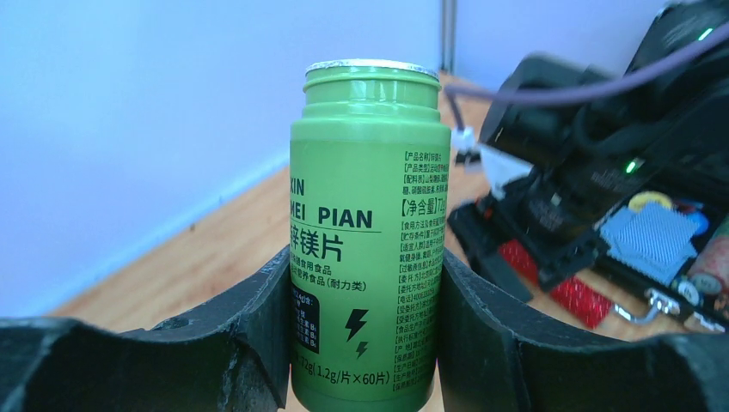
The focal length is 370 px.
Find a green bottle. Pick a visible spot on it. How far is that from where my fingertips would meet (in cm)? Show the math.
Where the fingertips would meet: at (367, 253), depth: about 14.9 cm
Green bottle: at (370, 136), depth: about 9.3 cm
Forward = object depth - fingertip depth = 9.3 - 14.9 = -5.6 cm
Right of the fingertips: about 0.1 cm
Down from the fingertips: about -3.6 cm
Total distance = sqrt(forward^2 + right^2 + down^2) = sqrt((-5.6)^2 + 0.1^2 + (-3.6)^2) = 6.7 cm
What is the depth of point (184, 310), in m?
0.524
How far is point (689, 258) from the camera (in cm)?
46.1
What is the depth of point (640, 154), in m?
0.230
